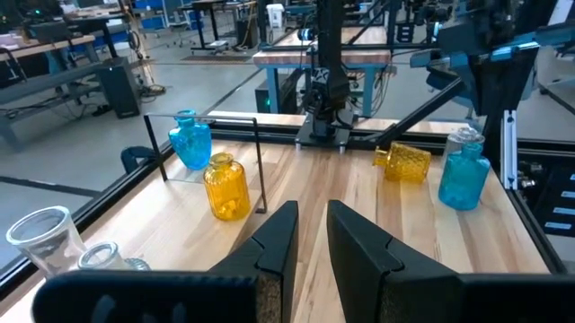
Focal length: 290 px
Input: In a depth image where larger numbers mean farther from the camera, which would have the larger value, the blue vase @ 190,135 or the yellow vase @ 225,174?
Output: The blue vase
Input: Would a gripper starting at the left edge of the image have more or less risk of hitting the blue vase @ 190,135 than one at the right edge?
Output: More
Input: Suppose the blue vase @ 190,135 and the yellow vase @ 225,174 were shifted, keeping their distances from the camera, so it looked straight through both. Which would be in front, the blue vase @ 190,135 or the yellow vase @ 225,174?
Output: The yellow vase
